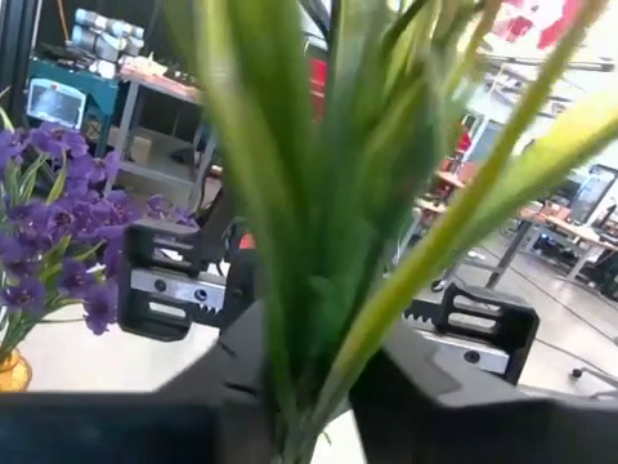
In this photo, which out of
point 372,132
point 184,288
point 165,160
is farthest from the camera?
point 165,160

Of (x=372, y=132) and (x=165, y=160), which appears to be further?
(x=165, y=160)

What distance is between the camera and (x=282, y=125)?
2.73 inches

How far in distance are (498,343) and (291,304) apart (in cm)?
14.7

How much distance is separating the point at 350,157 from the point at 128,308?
0.172 m

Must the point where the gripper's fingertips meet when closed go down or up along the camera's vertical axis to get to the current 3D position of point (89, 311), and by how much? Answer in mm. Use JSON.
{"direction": "down", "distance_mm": 37}

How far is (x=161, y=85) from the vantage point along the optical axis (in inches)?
105.21

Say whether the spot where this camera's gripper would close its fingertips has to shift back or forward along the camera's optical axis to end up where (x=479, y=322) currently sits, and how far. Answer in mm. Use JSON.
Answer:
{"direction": "forward", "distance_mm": 82}

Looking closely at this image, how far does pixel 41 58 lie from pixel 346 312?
3206mm

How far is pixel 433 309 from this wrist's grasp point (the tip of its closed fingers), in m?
0.102

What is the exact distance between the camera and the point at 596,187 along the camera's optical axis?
192.33 inches

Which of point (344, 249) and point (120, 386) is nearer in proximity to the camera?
point (344, 249)

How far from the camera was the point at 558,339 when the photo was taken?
155.41 inches

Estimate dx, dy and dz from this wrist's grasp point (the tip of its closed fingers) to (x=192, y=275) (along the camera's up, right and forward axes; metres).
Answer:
(-0.002, -0.058, 0.091)

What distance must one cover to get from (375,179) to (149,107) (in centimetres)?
332.0

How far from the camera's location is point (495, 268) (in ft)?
13.959

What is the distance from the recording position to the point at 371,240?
0.076m

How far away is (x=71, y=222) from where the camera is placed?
27.3 cm

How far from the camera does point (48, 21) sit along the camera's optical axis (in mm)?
2647

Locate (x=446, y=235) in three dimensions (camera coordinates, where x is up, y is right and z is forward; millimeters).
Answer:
(0, 21, 67)

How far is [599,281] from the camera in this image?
16.603 feet

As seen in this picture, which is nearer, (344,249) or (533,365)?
(344,249)

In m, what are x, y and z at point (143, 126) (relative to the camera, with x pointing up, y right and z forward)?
(0.810, -1.280, 3.102)

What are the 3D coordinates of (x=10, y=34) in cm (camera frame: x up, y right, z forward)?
(28.7, -43.2, 56.0)

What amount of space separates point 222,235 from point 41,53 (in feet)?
10.443

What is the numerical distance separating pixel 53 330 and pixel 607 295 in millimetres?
5921

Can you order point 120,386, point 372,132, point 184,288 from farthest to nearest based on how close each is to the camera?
point 120,386
point 184,288
point 372,132
